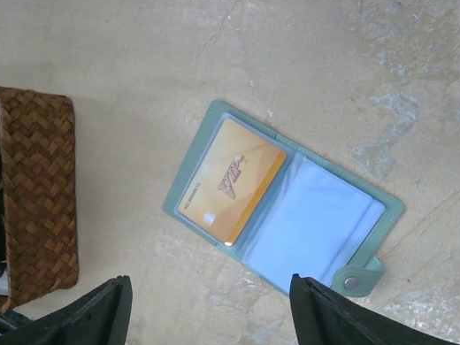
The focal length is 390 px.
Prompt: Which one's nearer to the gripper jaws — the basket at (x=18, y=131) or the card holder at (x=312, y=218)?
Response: card holder

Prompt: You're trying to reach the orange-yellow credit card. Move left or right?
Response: right

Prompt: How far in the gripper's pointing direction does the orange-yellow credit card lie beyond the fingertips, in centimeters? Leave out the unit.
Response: 15.1

